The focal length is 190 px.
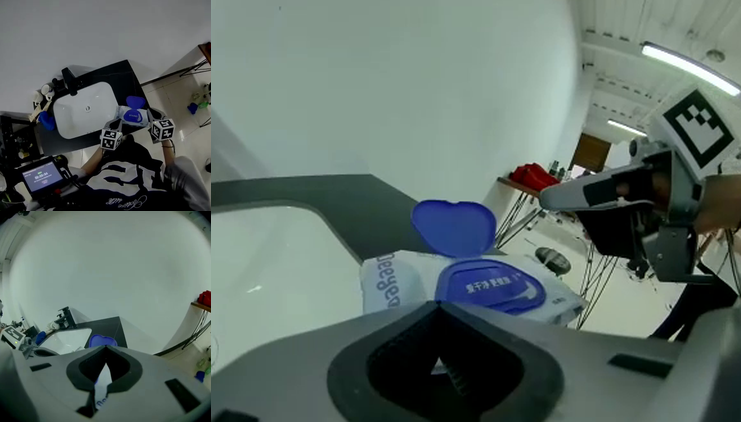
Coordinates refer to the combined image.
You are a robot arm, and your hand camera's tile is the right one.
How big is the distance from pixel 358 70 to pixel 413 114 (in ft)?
0.640

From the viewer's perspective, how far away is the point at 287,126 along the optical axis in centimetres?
22.4

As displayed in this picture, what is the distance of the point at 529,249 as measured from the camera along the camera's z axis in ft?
8.163

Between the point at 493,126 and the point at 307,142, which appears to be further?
the point at 493,126

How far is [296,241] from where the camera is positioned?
0.634ft

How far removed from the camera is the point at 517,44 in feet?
2.596

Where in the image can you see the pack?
(404,282)

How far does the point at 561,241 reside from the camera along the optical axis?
10.343 ft

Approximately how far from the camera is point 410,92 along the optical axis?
43.4 cm

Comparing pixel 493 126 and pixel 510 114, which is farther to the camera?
pixel 510 114

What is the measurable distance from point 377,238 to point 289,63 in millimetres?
338

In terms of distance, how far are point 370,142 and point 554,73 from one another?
5.878 feet

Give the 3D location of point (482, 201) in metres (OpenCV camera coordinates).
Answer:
(0.044, -0.062, 1.188)

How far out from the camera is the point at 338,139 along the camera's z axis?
323mm

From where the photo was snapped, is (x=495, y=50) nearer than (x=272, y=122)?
No

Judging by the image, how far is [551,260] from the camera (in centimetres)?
180.8

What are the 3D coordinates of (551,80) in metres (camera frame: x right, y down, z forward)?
(0.666, -1.076, 1.441)

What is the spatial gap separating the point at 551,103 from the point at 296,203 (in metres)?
2.007
